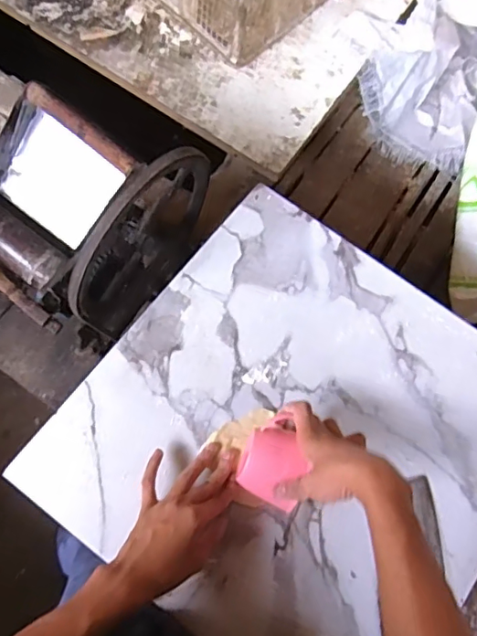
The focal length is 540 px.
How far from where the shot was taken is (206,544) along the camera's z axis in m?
0.548

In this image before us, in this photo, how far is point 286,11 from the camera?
3.642ft

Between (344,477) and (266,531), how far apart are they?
16.0cm

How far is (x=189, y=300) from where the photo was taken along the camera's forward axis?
0.688 m

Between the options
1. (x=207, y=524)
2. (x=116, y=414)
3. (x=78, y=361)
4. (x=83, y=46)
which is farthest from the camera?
(x=83, y=46)

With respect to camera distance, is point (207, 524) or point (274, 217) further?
point (274, 217)

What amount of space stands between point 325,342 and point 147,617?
0.369m

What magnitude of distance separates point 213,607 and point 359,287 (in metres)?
0.423

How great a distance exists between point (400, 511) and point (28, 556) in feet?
3.850

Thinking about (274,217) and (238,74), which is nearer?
(274,217)

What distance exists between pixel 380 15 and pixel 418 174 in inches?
13.46

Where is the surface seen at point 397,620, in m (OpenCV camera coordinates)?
(0.119, 0.227, 0.393)

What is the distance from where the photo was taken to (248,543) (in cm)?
58.8

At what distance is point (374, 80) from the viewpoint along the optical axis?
1152mm

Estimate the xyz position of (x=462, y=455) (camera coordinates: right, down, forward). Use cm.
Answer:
(27.2, 16.8, 64.6)

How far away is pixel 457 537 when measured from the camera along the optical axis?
609 mm

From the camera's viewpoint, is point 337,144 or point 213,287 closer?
point 213,287

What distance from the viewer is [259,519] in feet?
1.956

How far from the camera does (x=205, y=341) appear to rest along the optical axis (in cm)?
67.1

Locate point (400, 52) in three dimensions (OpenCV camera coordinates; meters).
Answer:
(0.334, -0.544, 1.134)

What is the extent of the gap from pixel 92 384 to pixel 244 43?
0.772 m

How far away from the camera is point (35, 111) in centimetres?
69.9

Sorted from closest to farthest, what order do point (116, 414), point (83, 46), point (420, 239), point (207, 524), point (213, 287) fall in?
point (207, 524), point (116, 414), point (213, 287), point (83, 46), point (420, 239)
